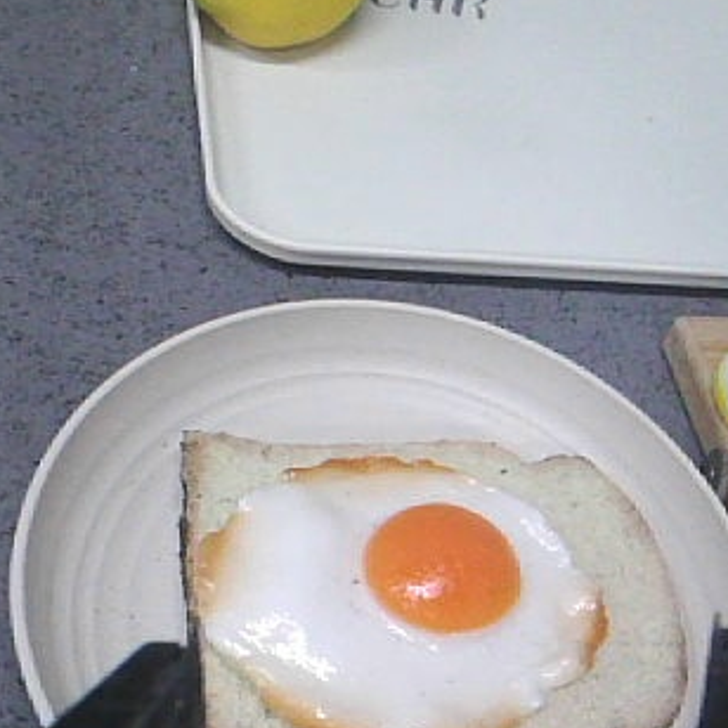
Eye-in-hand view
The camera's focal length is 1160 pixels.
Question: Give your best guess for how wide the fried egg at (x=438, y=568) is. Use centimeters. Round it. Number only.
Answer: 9

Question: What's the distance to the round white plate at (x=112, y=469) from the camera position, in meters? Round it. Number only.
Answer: 0.32

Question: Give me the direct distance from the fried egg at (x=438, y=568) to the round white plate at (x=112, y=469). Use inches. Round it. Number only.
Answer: 4

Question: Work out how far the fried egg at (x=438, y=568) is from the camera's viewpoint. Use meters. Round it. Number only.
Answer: 0.30

